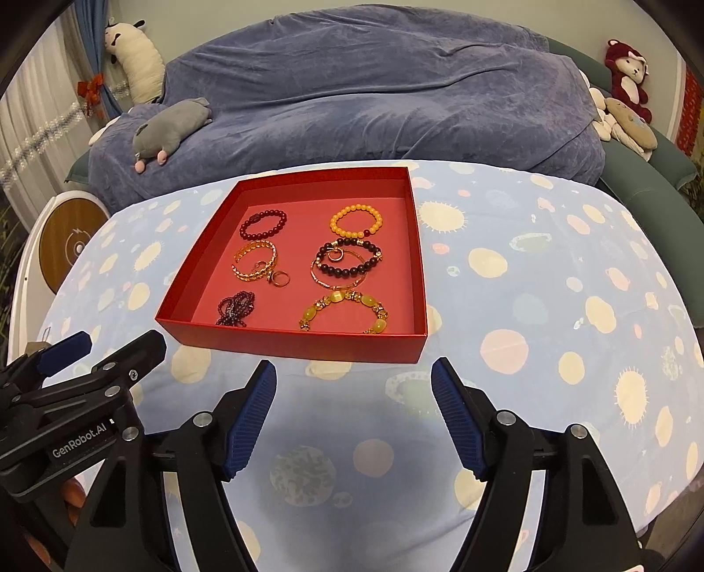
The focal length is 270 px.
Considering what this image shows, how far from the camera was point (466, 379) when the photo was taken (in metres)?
0.20

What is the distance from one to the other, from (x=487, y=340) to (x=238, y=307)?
0.24 metres

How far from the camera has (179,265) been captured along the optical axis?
0.32m

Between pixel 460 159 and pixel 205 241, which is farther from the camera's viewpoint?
pixel 460 159

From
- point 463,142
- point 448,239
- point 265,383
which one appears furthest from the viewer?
point 463,142

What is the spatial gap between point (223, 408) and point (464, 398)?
7.8 cm

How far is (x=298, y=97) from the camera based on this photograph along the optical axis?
3.120 feet

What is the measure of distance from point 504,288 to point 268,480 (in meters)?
0.28

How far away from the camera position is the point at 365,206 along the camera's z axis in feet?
1.12

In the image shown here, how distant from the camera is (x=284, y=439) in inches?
7.44

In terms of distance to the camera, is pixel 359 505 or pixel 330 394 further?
pixel 330 394

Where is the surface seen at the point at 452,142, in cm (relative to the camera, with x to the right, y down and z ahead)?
(31.6, -49.1, 73.5)

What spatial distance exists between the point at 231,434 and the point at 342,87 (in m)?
1.27

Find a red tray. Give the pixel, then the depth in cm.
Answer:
(304, 343), 20.3 cm

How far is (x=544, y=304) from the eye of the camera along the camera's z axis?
0.24m

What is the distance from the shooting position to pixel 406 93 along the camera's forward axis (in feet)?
2.95

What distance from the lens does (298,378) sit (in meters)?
0.22

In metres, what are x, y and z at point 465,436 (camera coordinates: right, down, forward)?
(0.034, 0.043, 0.070)

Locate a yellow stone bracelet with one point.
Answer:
(343, 311)
